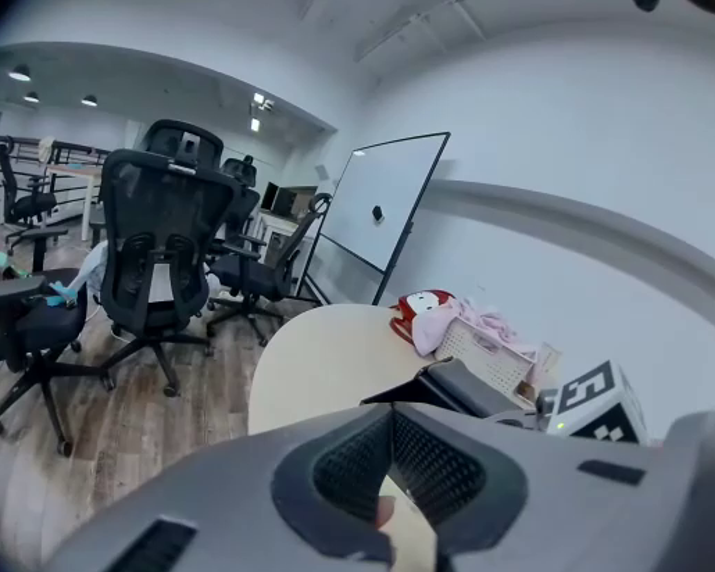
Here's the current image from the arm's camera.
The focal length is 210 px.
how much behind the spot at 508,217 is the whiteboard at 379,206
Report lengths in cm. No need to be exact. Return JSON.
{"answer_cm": 45}
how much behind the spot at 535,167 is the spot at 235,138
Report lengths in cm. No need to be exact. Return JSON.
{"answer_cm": 279}
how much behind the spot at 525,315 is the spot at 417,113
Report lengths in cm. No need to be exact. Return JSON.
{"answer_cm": 70}
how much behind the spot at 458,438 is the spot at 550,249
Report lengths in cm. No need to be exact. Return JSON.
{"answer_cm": 62}
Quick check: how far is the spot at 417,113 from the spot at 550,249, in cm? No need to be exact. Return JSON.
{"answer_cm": 155}
